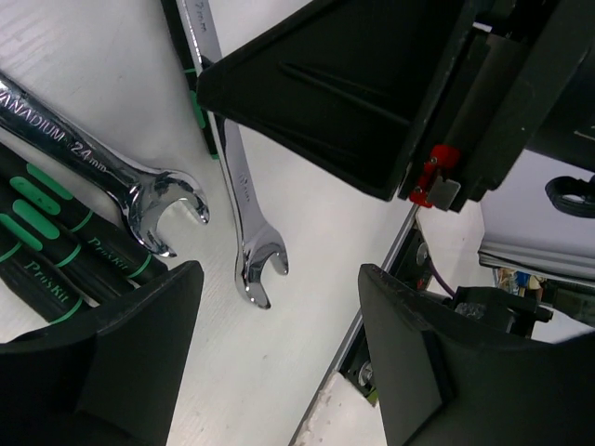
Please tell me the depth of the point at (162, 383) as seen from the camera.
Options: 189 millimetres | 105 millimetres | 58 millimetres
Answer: 105 millimetres
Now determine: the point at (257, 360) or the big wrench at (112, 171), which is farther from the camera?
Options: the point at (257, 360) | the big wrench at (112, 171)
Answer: the point at (257, 360)
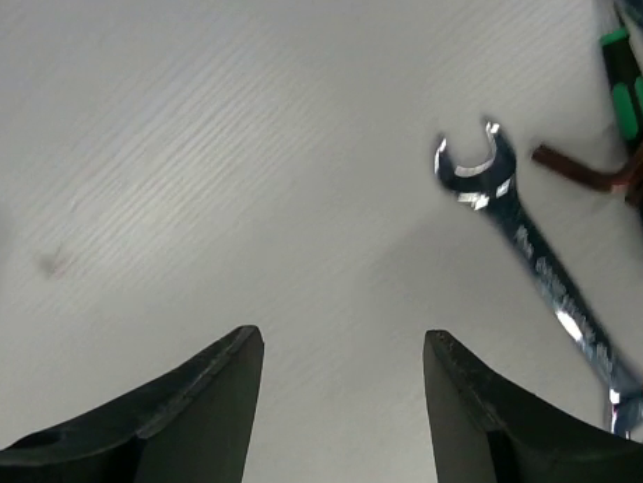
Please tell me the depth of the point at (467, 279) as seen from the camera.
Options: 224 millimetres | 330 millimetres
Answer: 224 millimetres
